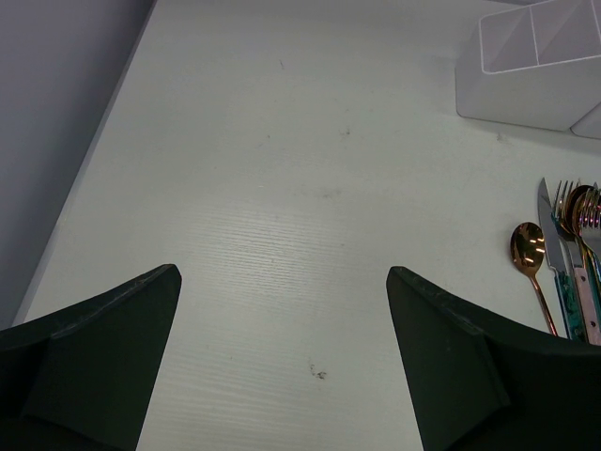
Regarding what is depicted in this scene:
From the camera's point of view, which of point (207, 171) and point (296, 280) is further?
point (207, 171)

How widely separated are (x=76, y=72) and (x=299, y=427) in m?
0.471

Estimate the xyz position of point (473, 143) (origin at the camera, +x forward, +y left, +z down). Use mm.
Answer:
(440, -214, -106)

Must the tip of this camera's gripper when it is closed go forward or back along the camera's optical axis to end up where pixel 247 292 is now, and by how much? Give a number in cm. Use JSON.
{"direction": "forward", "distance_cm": 21.0}

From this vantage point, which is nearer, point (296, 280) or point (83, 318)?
point (83, 318)

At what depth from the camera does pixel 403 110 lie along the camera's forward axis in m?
0.455

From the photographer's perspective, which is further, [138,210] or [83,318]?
[138,210]

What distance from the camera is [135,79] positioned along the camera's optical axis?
457 millimetres

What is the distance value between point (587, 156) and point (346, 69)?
0.315 m

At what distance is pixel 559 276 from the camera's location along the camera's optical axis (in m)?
0.376

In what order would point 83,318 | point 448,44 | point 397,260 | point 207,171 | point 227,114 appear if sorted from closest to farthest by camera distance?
1. point 83,318
2. point 397,260
3. point 207,171
4. point 227,114
5. point 448,44

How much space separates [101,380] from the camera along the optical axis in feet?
0.300

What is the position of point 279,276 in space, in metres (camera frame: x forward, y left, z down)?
(0.367, 0.017, 0.045)

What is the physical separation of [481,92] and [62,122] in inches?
19.38

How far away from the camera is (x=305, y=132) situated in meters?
0.435

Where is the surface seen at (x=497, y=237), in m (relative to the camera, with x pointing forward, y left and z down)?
(0.393, -0.217, 0.006)

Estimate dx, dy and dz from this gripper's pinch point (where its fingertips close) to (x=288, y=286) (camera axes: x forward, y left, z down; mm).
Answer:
(215, 2, 37)

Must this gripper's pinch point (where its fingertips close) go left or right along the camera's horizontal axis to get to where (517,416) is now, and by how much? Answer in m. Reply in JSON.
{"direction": "right", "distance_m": 0.045}

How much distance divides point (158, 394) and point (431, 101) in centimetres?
44.9

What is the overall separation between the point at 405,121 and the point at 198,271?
30.0 centimetres

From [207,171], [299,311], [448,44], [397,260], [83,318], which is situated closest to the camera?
[83,318]

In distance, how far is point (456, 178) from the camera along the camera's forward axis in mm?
420

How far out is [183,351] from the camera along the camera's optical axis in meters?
0.337

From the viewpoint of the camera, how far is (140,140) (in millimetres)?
423

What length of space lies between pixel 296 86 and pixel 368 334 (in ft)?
1.015

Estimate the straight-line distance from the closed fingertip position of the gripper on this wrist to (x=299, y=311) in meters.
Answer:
0.214

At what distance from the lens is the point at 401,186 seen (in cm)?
41.2
